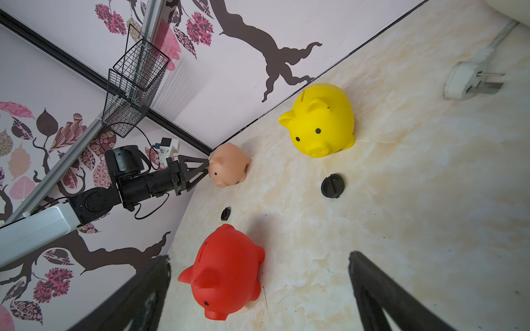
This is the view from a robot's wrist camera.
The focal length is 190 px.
**Question:** Suppose the picture is mirrored top-to-bottom. Is the yellow piggy bank at (319, 122) then to the right or left of the peach-pink piggy bank at (229, 160)?
**Answer:** right

**Question:** After swapping the red piggy bank at (221, 276) with the yellow piggy bank at (319, 122), is the yellow piggy bank at (319, 122) on the left or right side of the red piggy bank at (221, 276), as seen by the camera?
**Answer:** left

**Question:** Sideways bump of the peach-pink piggy bank at (229, 160) with the gripper: leading edge is right or left, camera view?
**Answer:** left

